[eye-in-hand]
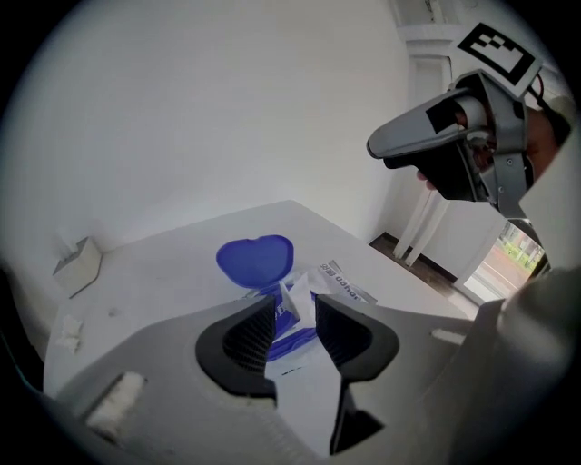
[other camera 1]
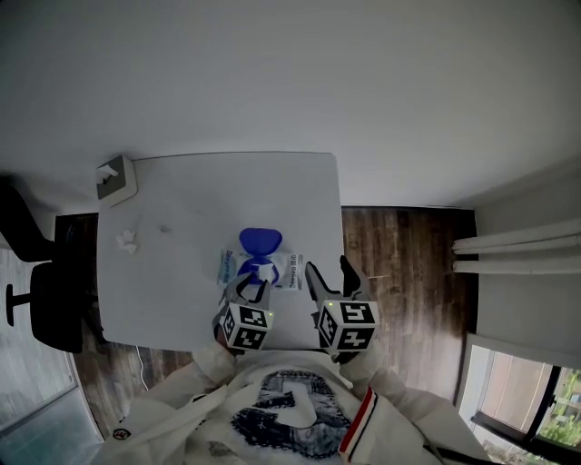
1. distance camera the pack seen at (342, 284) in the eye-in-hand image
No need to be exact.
roughly 0.18 metres
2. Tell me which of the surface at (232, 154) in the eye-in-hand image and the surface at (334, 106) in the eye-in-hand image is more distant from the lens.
the surface at (334, 106) in the eye-in-hand image
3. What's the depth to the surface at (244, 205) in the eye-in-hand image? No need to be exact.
roughly 0.41 metres
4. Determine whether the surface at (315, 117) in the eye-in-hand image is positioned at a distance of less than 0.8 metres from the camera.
yep
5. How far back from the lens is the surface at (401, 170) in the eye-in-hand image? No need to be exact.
roughly 1.04 metres
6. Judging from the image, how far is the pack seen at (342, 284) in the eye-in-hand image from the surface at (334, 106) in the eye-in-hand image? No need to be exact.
roughly 0.59 metres
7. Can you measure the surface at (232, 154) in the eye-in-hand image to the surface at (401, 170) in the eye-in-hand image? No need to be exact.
roughly 1.45 metres
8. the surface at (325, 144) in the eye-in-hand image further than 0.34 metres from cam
yep
